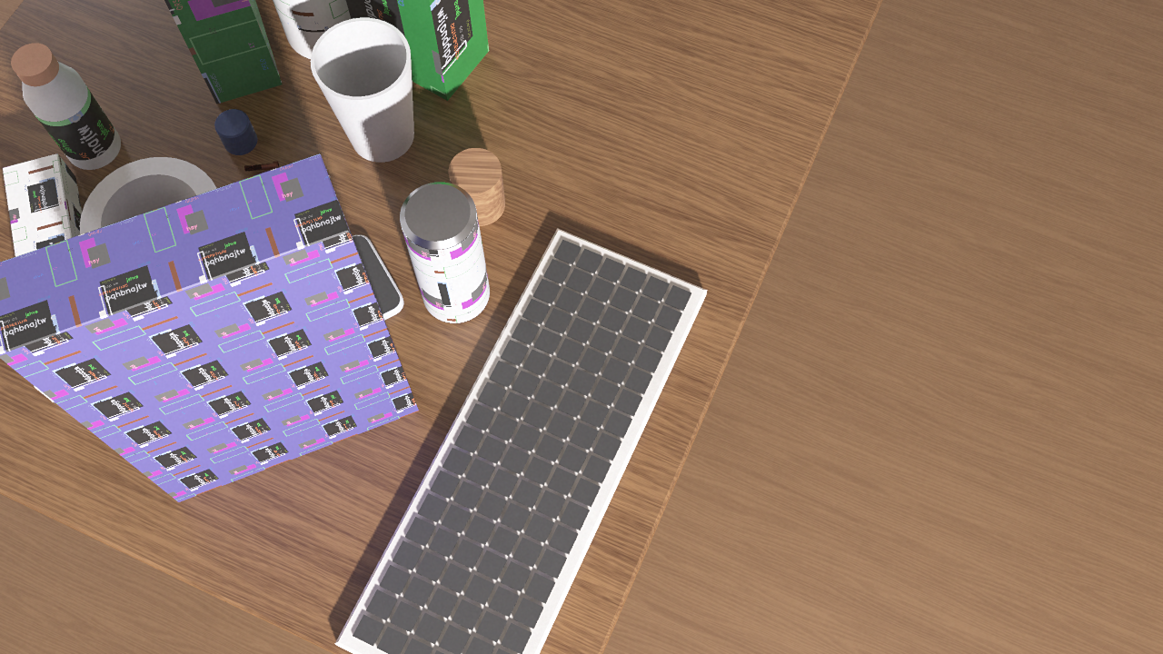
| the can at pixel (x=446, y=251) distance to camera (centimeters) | 78.9 |
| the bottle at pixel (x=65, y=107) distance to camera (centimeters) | 88.5 |
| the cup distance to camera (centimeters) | 93.8 |
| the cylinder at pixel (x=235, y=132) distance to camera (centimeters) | 94.1 |
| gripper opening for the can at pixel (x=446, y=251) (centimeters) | 5.0 |
